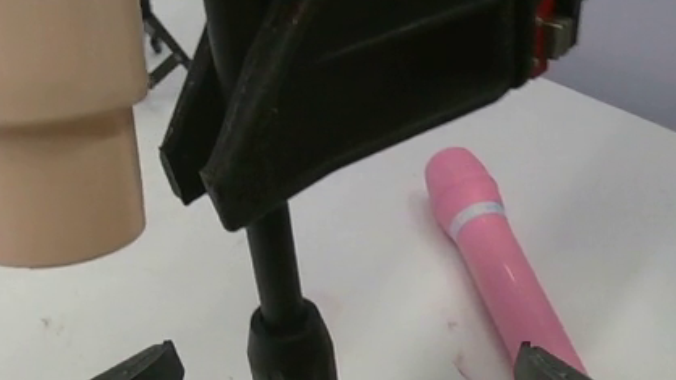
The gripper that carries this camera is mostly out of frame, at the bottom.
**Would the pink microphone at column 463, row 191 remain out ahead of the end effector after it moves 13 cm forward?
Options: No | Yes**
Yes

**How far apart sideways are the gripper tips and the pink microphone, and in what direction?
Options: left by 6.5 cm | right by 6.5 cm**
right by 6.5 cm

